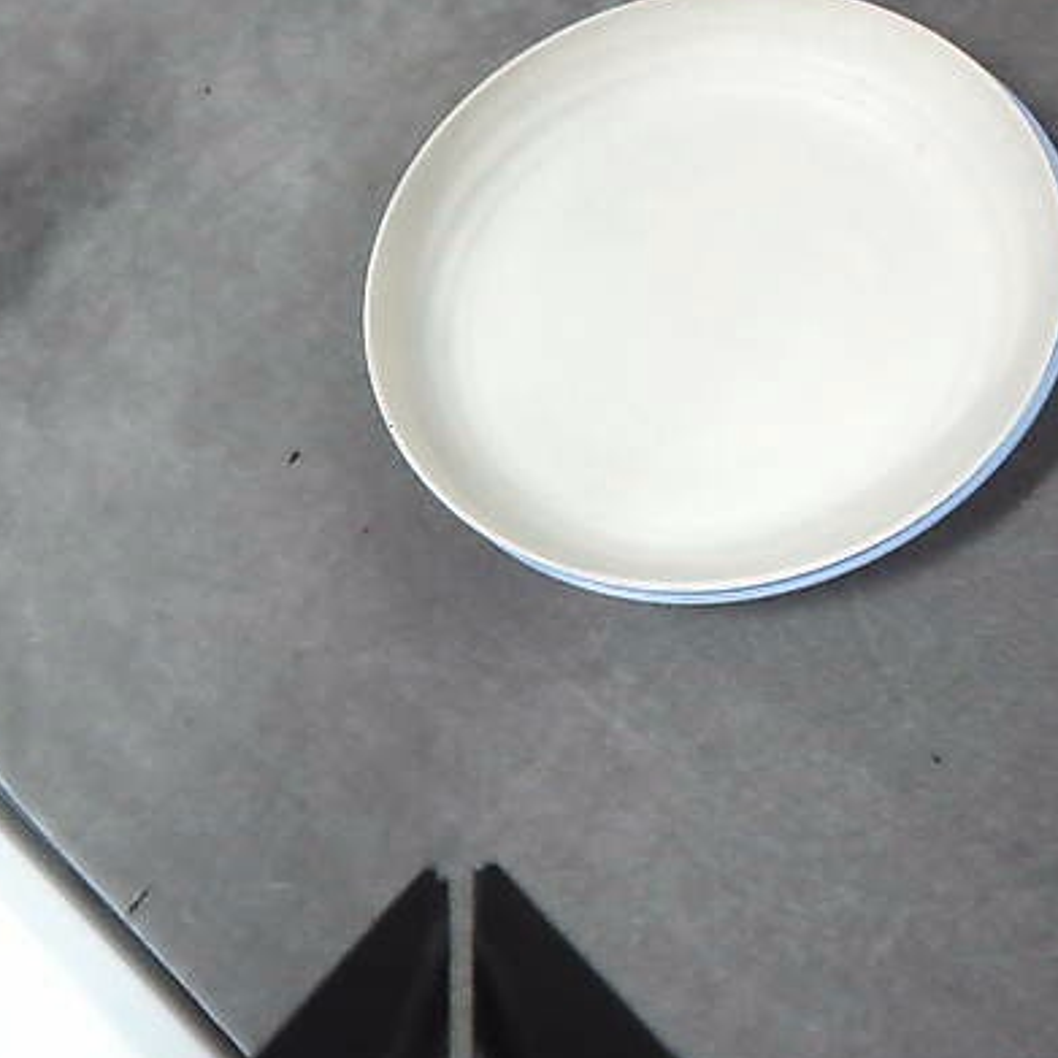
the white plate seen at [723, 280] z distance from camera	38.6 centimetres
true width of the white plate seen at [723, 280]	19.7 centimetres
